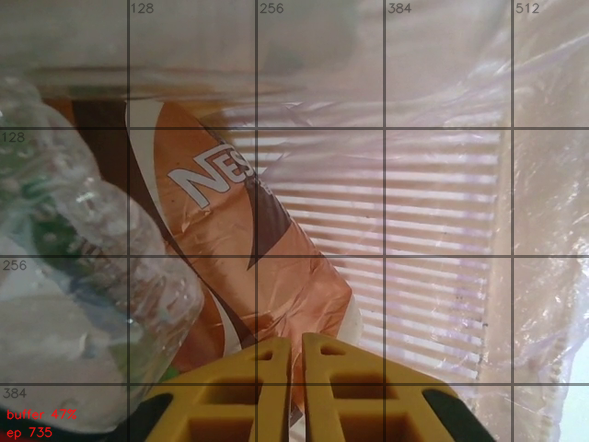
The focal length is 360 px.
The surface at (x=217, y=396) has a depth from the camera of 72 mm.
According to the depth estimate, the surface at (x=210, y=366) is 74 mm from the camera.
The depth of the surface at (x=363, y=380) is 71 mm.
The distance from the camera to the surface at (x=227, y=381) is 71 mm.
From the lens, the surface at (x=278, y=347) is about 83 mm away.
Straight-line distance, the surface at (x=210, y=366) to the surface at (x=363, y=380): 31 mm.
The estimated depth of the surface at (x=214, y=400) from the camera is 72 mm.
